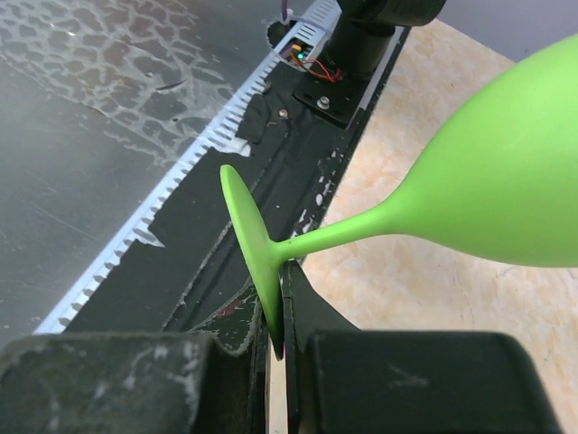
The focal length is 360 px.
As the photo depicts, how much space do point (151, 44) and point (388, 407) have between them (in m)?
0.407

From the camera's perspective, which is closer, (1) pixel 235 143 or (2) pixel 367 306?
(2) pixel 367 306

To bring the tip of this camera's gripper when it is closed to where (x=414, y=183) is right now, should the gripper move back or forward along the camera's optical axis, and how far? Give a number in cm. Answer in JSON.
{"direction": "back", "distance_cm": 2.9}

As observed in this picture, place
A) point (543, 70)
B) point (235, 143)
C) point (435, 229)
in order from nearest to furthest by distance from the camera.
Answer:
point (543, 70) → point (435, 229) → point (235, 143)

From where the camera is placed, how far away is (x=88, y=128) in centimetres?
29.3

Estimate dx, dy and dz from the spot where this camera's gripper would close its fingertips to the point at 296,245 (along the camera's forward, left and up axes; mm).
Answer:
(-16, -7, 11)

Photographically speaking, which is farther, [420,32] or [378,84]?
[420,32]

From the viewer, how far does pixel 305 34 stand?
0.445 metres

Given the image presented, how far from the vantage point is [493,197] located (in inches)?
4.01

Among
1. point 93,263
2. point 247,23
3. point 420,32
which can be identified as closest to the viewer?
point 93,263

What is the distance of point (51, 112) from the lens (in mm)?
291

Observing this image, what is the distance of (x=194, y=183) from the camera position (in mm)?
297

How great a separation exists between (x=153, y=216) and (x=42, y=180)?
8.6cm

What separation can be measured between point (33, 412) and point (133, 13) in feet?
1.439

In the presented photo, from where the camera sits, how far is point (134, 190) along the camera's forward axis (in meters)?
0.280

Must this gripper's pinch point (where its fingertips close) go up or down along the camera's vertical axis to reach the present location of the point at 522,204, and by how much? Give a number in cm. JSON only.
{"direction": "up", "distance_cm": 2.4}

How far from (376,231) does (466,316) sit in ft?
0.785

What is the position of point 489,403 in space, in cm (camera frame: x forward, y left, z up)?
(3.0, -1.7, -1.6)

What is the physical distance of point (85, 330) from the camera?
0.739ft

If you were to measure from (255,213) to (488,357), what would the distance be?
0.107 metres

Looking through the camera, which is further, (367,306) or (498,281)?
(498,281)

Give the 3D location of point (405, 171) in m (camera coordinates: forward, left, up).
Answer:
(0.381, -0.125, 0.052)

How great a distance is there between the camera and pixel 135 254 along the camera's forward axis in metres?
0.256

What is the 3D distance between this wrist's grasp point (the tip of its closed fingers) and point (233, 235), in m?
0.144

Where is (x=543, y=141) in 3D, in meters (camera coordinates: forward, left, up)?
(0.091, -0.066, 0.020)

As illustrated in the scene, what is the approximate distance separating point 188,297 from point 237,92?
21.5 cm

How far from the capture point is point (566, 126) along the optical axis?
0.088 metres
